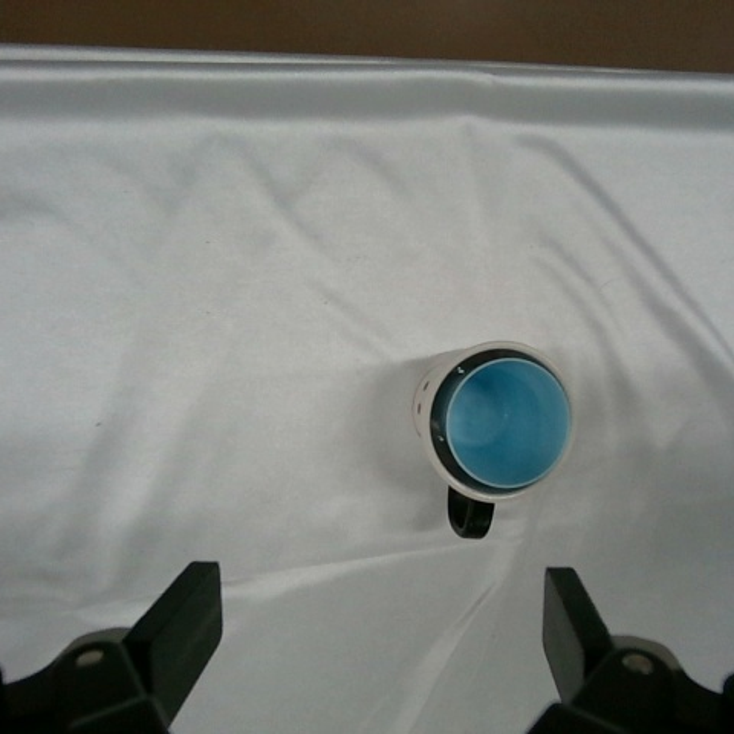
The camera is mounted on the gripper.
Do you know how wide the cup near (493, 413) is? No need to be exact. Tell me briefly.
I'd estimate 89mm.
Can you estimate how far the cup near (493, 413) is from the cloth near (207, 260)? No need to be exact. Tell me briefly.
Just about 222mm.
